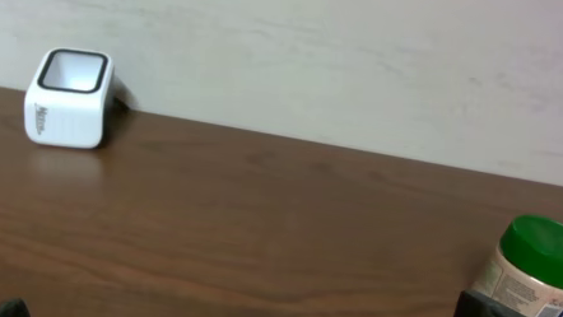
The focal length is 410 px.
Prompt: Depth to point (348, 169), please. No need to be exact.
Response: About 568 mm

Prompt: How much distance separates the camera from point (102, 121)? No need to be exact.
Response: About 458 mm

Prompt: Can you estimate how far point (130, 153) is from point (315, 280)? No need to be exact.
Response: About 270 mm

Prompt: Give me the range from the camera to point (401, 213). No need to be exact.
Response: About 496 mm

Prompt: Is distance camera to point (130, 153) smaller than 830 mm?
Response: Yep

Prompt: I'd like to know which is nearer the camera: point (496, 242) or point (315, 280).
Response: Point (315, 280)

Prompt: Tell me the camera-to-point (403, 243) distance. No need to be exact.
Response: About 439 mm

